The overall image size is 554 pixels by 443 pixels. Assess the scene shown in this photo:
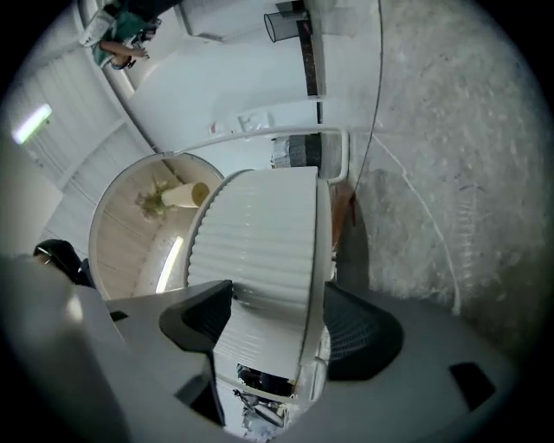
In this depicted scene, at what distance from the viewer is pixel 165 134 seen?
1.521 meters

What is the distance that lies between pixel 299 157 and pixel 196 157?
0.853 m

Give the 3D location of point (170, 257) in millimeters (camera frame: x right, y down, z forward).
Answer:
(-1991, 701, 2066)

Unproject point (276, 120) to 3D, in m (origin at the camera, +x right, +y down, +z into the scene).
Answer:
(0.017, -0.894, 1.006)

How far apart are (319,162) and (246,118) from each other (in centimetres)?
79.7

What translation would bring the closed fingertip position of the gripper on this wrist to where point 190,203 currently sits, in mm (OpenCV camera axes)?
(-317, -118, 343)

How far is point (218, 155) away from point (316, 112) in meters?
1.536

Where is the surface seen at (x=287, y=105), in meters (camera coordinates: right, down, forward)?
(0.109, -0.947, 0.876)

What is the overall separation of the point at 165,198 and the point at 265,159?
1.515 m

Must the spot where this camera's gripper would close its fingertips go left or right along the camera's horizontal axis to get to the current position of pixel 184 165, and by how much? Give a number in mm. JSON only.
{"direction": "left", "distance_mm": 1711}

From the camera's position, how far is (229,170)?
80.69 inches

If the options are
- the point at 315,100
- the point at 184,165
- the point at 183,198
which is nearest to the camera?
the point at 183,198

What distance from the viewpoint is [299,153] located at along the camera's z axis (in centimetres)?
100.6

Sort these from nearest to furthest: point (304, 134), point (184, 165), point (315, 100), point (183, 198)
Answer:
point (183, 198), point (315, 100), point (304, 134), point (184, 165)

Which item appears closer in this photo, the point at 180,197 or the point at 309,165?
the point at 180,197

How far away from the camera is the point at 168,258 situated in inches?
80.13

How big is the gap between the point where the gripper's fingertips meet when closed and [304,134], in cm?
127.6

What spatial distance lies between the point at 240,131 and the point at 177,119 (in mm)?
1153

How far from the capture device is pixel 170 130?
1456 millimetres

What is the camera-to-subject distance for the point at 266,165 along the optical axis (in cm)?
183.4

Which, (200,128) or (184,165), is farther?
(184,165)

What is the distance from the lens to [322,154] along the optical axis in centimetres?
97.0

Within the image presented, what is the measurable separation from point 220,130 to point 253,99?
1.577 ft

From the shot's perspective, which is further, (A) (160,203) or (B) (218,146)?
(B) (218,146)

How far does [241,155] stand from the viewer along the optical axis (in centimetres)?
175.1

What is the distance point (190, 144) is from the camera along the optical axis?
1670mm
